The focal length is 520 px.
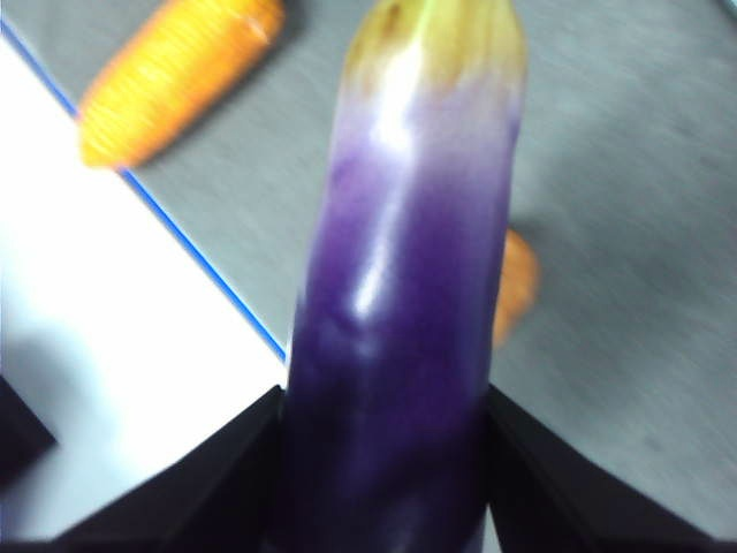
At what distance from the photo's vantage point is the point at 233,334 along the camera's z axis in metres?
0.303

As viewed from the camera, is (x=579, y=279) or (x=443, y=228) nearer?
(x=443, y=228)

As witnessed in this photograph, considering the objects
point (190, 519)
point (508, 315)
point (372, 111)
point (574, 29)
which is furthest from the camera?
point (574, 29)

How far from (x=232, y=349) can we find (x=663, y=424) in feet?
0.828

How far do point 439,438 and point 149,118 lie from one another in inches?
9.73

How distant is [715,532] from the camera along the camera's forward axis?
0.300 meters

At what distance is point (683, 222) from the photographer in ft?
0.973

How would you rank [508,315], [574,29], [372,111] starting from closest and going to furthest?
[372,111] < [508,315] < [574,29]

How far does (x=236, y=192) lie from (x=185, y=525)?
0.251 metres

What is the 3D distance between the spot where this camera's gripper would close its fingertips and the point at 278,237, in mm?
194

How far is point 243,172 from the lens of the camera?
0.301m

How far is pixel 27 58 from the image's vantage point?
304 millimetres

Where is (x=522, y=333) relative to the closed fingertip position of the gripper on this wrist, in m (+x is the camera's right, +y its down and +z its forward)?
(0.082, 0.004, 0.176)

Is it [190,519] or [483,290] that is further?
[483,290]

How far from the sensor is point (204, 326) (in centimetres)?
30.3

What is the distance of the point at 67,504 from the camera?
0.304 meters

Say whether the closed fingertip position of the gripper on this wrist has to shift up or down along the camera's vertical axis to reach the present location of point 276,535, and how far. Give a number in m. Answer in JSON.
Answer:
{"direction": "down", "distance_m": 0.017}

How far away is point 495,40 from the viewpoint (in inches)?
3.71

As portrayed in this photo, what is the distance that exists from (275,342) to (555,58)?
0.748ft

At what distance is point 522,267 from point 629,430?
12.4 centimetres

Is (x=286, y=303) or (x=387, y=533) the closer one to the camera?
(x=387, y=533)

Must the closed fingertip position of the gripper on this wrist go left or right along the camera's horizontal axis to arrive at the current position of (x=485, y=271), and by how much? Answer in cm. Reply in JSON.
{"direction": "right", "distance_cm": 1.9}

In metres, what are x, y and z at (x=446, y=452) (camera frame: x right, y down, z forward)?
(0.012, 0.030, 0.089)

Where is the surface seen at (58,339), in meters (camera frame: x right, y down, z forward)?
(-0.186, 0.037, 0.304)

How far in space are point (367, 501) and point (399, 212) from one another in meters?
0.048

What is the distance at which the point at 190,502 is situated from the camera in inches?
2.92

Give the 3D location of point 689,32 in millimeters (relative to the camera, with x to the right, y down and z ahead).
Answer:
(176, -137, 293)
